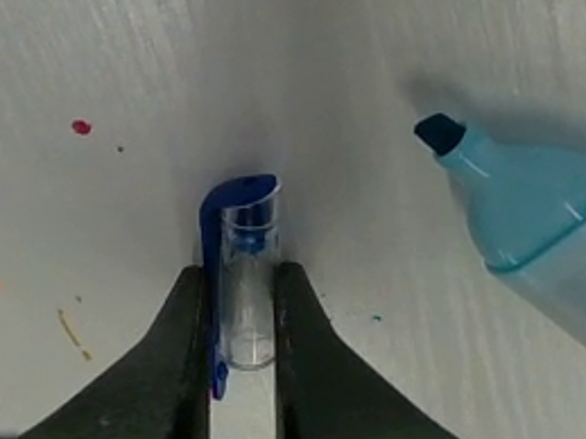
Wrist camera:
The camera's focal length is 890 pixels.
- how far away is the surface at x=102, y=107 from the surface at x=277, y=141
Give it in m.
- About 0.027 meters.
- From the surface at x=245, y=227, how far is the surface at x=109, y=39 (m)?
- About 0.036 meters.
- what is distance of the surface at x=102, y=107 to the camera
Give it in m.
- About 0.132 meters.
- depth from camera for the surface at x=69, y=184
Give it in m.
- About 0.141 meters.
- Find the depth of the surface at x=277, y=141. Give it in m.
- About 0.134 meters.
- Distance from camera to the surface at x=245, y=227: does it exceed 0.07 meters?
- Yes.
